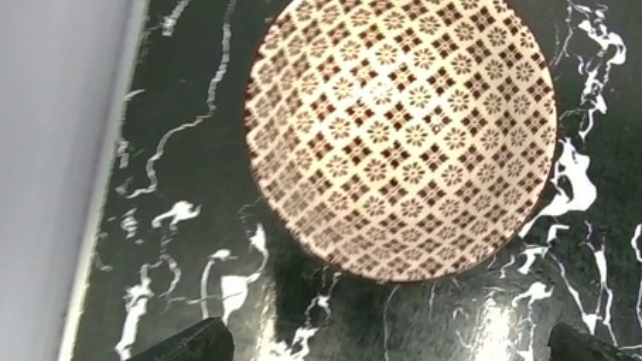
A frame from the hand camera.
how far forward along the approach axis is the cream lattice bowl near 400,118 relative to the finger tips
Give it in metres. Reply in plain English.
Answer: Ignoring sideways offset, the cream lattice bowl near 400,118 is ahead of the fingertips along the gripper's axis by 0.123 metres.
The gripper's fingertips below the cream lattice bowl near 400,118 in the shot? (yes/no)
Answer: Yes.
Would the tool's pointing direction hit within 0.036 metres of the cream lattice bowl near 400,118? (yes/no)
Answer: yes
